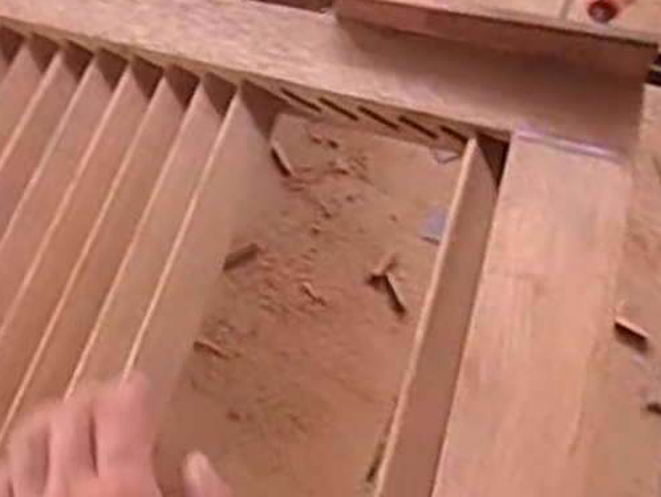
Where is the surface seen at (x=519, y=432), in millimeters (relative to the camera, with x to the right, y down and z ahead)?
(92, 90, 488)

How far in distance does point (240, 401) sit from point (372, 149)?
0.807 feet

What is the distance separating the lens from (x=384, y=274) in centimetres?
76.8

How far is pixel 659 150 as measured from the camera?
833 mm

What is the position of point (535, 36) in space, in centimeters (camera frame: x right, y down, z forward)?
(12.1, -12.7, 57.5)

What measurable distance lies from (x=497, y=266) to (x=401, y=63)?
0.498 feet

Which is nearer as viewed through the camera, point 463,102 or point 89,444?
point 89,444

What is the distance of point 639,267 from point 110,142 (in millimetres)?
447

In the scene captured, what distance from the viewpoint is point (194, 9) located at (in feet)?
2.009

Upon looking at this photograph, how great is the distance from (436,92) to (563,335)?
16.8 cm

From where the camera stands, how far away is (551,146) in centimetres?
57.3

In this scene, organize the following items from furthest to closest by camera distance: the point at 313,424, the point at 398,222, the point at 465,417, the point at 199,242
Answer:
the point at 398,222 > the point at 313,424 > the point at 199,242 > the point at 465,417

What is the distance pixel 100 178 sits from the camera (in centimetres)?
56.1

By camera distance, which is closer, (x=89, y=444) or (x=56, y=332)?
(x=89, y=444)

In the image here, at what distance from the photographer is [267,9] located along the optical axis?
61.1 centimetres

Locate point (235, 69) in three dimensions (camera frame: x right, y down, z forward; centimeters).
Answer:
(-6.1, -11.6, 59.8)

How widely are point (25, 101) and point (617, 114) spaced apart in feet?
1.203

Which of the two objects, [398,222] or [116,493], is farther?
[398,222]

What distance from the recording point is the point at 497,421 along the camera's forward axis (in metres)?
0.490

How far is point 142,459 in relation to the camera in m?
0.401

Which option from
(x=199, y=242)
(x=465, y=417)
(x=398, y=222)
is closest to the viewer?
(x=465, y=417)

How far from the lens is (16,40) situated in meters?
0.612

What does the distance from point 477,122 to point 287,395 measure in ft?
0.864
